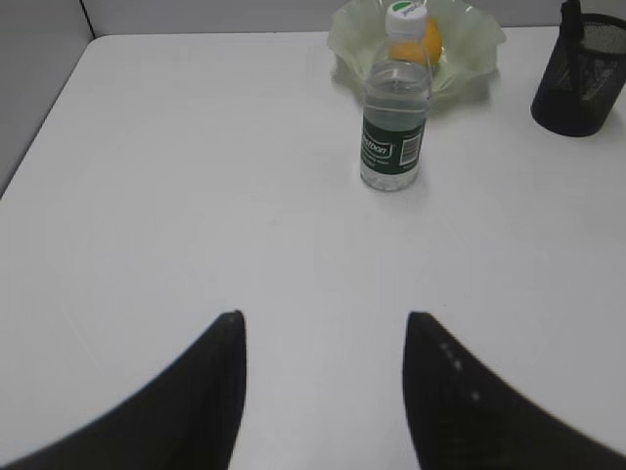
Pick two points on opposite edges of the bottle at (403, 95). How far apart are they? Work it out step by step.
Real span ≈ 5.6 cm
Endpoints: (365, 93), (431, 98)
Apparent span = √((431 − 365)² + (98 − 93)²) = 66 px
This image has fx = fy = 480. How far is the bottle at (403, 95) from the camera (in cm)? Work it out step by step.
Distance from the camera = focal length × real span / apparent span = 480 × 5.6 / 66 = 40.7 cm
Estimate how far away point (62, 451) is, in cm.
6.4
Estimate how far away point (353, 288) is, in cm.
40.6
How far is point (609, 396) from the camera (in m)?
0.346
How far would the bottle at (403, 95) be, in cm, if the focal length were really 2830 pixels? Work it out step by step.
Distance from the camera = focal length × real span / apparent span = 2830 × 5.6 / 66 = 240.1 cm
